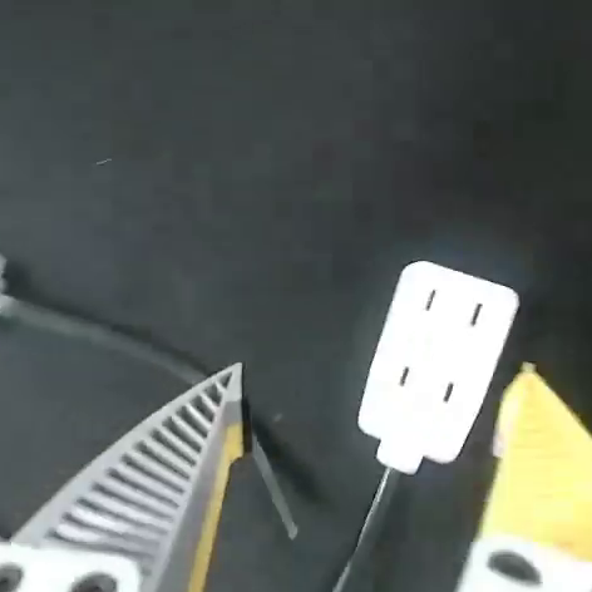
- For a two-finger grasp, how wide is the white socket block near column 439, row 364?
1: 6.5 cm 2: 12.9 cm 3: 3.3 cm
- 3: 3.3 cm
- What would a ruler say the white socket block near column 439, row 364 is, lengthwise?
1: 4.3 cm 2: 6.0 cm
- 2: 6.0 cm
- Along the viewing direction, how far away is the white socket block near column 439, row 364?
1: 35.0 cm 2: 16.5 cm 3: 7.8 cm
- 2: 16.5 cm
